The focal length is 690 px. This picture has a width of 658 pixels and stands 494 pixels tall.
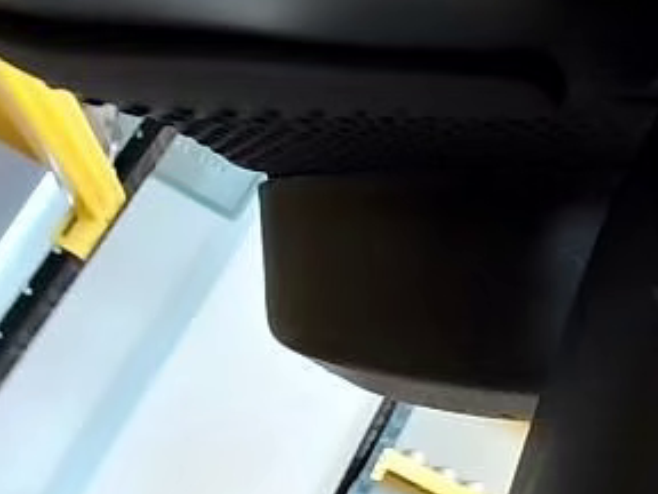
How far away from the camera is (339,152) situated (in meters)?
0.087

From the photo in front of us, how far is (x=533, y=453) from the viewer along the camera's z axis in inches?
2.62

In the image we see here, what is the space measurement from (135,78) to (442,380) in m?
0.051

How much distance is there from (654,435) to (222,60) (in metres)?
0.048

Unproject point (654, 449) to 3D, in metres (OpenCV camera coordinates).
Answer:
(0.027, 0.017, 0.053)

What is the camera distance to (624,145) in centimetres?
7.0

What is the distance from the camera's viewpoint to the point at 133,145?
860 millimetres

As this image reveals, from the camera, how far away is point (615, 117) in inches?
2.48

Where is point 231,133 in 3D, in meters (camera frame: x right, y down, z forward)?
(-0.010, -0.013, 0.085)

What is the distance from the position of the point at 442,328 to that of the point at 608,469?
0.036m

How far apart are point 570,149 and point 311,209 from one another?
3.7cm

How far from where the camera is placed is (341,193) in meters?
0.095

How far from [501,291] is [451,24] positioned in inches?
1.66

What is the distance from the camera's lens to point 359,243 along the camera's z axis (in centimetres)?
9.4

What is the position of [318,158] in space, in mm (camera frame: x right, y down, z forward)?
(-1, -11, 91)

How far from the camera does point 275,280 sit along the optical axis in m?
0.103

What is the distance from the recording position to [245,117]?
0.077m
